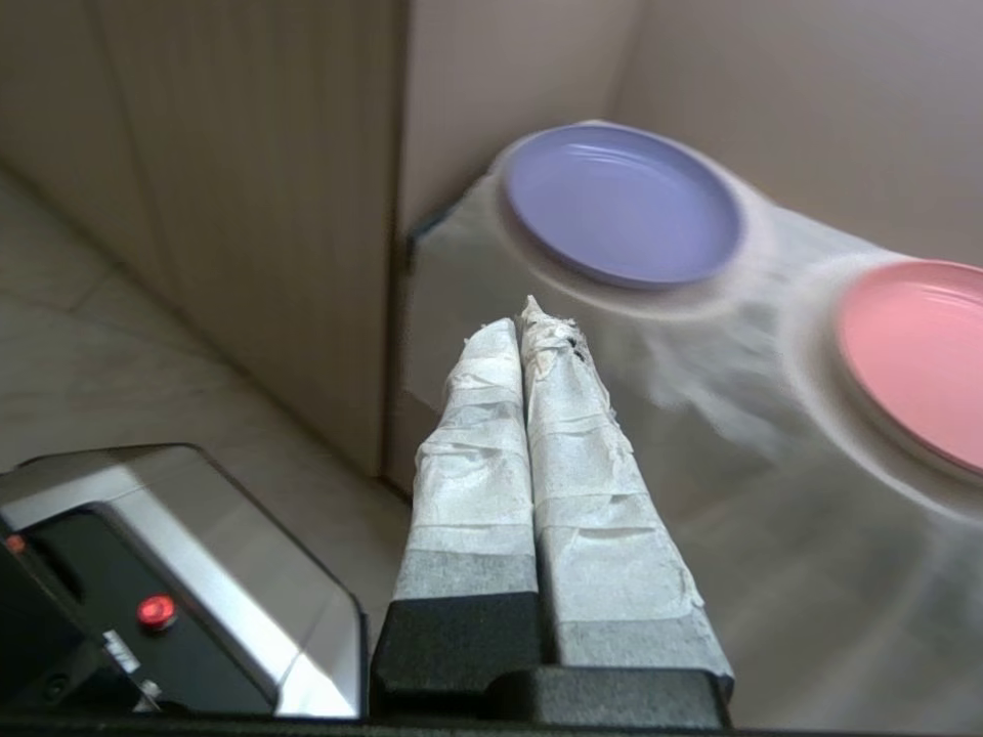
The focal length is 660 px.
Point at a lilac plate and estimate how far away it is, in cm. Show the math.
Pixel: (620, 201)
Endpoints: (508, 162), (737, 250)
Size in pixels = sqrt((737 - 508)^2 + (250 - 162)^2) = 245 px
Physical size ≈ 19.9 cm
Distance from the camera = focal length * physical size / size in pixels = 660 * 19.9 / 245 = 53.6 cm
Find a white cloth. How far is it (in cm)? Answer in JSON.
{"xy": [910, 595], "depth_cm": 42.0}
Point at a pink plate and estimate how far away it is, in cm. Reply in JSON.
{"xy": [979, 361], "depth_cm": 47.1}
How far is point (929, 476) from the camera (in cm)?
41.9
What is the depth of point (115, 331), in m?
1.060
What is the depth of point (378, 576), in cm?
85.5
